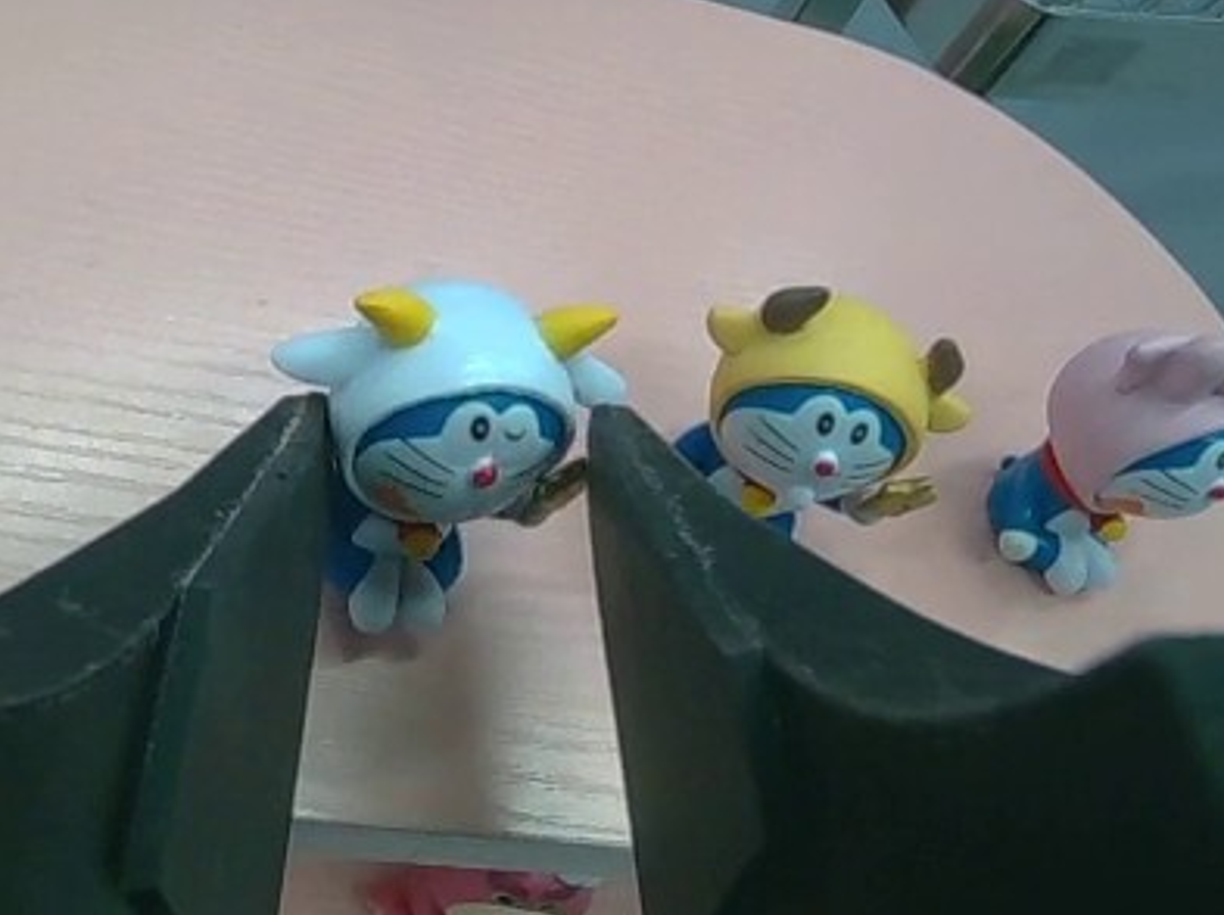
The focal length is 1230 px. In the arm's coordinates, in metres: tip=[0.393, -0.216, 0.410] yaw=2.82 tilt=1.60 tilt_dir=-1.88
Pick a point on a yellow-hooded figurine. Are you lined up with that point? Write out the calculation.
Yellow-hooded figurine: pixel (826, 396)
Going straight down, the gripper lands at: (456, 429)
Error right in the picture ≈ 0.046 m
Error up in the picture ≈ 0.007 m
Picture right, in the arm's axes = (cos(yaw), sin(yaw)) = (cos(2.82), sin(2.82)) = (-0.949, 0.316)
Picture up, in the arm's axes = (-sin(yaw), cos(yaw)) = (-0.316, -0.949)
Move = error right · picture right + error up · picture up = 0.046 · (-0.949, 0.316) + 0.007 · (-0.316, -0.949) = (-0.046, 0.008) m
Target = tip + move = (0.393, -0.216) + (-0.046, 0.008) = (0.347, -0.208) m
Length of the move = √((-0.046)² + 0.008²) = 0.047 m
Lined up (within 0.02 m)? 0.047 ≥ 0.02, so no
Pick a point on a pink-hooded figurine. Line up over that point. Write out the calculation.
Pink-hooded figurine: pixel (1153, 412)
Going straight down, the gripper lands at: (456, 429)
Error right in the picture ≈ 0.100 m
Error up in the picture ≈ 0.016 m
Picture right, in the arm's axes = (cos(yaw), sin(yaw)) = (cos(2.82), sin(2.82)) = (-0.949, 0.316)
Picture up, in the arm's axes = (-sin(yaw), cos(yaw)) = (-0.316, -0.949)
Move = error right · picture right + error up · picture up = 0.100 · (-0.949, 0.316) + 0.016 · (-0.316, -0.949) = (-0.100, 0.016) m
Target = tip + move = (0.393, -0.216) + (-0.100, 0.016) = (0.293, -0.200) m
Length of the move = √((-0.100)² + 0.016²) = 0.101 m
Lined up before moving (within 0.02 m)? 0.101 ≥ 0.02, so no
